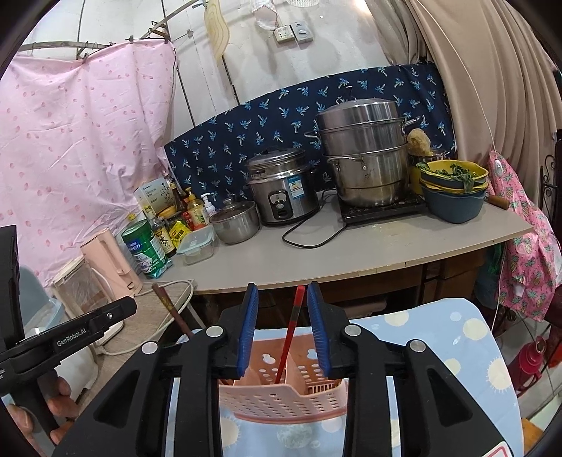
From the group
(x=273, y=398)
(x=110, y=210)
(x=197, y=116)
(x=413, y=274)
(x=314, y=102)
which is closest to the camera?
(x=273, y=398)

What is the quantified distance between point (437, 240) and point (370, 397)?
55.8cm

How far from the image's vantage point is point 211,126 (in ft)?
3.048

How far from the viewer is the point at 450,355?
232mm

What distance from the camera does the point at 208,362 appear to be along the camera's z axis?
6.0 cm

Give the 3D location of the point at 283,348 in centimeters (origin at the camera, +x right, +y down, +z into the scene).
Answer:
(0.1, 13.4, 23.5)

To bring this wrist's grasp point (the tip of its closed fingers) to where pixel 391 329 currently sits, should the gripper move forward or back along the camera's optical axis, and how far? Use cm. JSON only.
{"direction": "forward", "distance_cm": 20.4}

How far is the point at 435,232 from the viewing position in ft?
1.609

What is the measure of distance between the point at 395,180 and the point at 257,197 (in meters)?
0.481

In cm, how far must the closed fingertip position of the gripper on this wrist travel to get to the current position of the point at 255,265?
50.1

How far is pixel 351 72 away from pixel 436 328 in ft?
3.182

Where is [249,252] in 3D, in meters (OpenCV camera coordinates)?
(-0.107, 0.053, 0.709)

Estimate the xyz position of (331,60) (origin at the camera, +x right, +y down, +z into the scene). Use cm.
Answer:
(24.1, -85.9, 79.0)

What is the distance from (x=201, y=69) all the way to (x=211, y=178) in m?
0.650

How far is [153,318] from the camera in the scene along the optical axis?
46.3cm

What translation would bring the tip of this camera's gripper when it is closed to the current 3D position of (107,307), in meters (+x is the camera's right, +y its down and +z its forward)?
(-0.152, 0.025, 0.006)

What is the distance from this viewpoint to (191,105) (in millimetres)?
984

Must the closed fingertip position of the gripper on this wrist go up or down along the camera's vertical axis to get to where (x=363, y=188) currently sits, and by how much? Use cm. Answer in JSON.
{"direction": "up", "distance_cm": 17.7}

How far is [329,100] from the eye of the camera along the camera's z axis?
0.795 m

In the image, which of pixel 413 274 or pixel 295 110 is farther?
pixel 295 110

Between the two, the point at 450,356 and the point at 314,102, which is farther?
the point at 314,102

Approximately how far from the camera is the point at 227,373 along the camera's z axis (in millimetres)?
64

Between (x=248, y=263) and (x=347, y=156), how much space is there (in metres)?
0.427

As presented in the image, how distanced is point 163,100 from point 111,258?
902 millimetres

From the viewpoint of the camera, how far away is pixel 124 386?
45 millimetres

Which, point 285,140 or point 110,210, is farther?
point 285,140

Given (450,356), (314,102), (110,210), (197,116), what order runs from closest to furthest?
(450,356), (110,210), (314,102), (197,116)
